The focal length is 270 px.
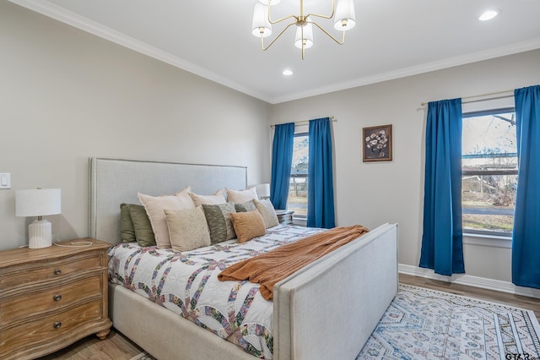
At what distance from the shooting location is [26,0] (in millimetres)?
2207

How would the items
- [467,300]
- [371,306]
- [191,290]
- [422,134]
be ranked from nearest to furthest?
[191,290], [371,306], [467,300], [422,134]

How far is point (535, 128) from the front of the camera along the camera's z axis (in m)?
2.91

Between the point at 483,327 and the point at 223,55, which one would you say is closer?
the point at 483,327

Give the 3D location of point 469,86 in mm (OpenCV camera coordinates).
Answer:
(2431, -1136, 3332)

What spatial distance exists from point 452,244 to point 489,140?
1.35 m

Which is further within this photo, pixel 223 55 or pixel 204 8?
pixel 223 55

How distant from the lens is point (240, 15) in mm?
2477

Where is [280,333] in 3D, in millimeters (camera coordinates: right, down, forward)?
(49, 715, 1276)

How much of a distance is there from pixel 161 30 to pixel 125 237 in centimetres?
207

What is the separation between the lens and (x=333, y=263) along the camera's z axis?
160 cm

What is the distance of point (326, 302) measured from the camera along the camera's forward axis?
1500 millimetres

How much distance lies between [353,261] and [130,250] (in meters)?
1.87

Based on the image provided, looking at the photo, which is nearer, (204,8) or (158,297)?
(158,297)

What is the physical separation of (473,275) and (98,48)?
16.0 ft

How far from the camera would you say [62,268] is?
1.99 metres

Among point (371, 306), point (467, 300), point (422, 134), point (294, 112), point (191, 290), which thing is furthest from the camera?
point (294, 112)

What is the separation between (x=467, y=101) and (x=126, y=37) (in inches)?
156

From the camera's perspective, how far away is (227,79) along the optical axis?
4023 millimetres

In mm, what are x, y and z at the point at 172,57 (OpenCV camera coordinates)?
(-1171, -1465, 3287)

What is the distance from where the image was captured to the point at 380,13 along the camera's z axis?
8.04ft

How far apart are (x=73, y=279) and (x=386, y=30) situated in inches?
139

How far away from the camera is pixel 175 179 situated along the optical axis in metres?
3.27
